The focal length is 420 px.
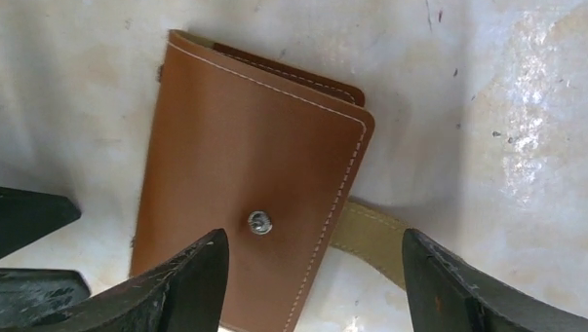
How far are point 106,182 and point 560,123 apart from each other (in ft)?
0.588

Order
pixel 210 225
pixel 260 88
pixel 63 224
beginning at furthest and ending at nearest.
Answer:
pixel 63 224 → pixel 210 225 → pixel 260 88

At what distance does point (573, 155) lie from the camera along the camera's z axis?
0.134m

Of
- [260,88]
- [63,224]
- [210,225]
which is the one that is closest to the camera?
[260,88]

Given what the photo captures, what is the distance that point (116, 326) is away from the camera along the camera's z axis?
0.230 ft

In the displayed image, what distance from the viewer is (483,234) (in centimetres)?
15.0

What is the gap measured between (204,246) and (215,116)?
0.153 feet

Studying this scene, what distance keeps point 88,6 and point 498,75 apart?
0.151 m

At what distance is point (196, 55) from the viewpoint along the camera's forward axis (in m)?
0.142

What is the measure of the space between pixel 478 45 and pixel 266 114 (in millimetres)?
72

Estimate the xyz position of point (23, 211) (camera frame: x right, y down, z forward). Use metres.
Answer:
(-0.112, 0.019, 0.183)

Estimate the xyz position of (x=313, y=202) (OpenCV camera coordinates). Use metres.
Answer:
(0.007, 0.013, 0.146)

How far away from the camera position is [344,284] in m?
0.172

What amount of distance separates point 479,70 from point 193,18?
0.102 m

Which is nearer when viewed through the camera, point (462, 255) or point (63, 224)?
point (462, 255)

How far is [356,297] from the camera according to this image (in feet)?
0.565

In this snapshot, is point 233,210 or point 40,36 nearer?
point 233,210

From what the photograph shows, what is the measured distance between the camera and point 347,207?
0.160 metres

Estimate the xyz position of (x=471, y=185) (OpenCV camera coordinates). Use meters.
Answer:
(0.064, 0.007, 0.146)

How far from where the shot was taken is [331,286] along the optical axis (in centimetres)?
17.4

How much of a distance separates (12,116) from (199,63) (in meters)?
0.104

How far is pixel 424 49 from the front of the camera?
138 mm

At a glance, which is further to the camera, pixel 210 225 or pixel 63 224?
pixel 63 224
